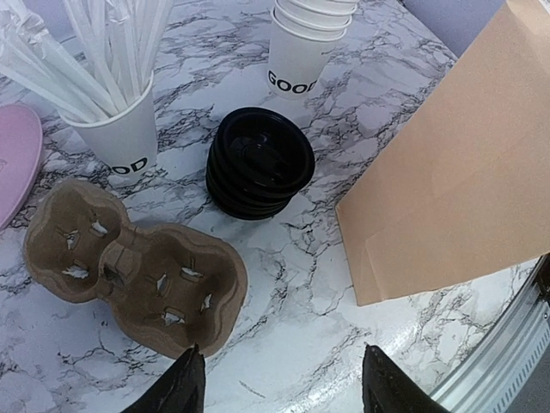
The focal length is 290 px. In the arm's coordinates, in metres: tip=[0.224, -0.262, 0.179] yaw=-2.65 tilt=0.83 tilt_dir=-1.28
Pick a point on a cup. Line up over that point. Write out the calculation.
Cup: pixel (298, 56)
Going straight down, the gripper lands at: (245, 338)
Error right in the picture ≈ 0.041 m
Error up in the picture ≈ 0.281 m
Picture right, in the arm's axes = (cos(yaw), sin(yaw)) = (cos(-2.65), sin(-2.65)) = (-0.882, -0.472)
Picture up, in the arm's axes = (-sin(yaw), cos(yaw)) = (0.472, -0.882)
Move = error right × picture right + error up × picture up = 0.041 × (-0.882, -0.472) + 0.281 × (0.472, -0.882) = (0.096, -0.267) m
Target = tip + move = (0.224, -0.262) + (0.096, -0.267) = (0.320, -0.529) m
Distance to move = √(0.096² + (-0.267)²) = 0.284 m
Lined up already (within 0.02 m)? 0.284 ≥ 0.02, so no
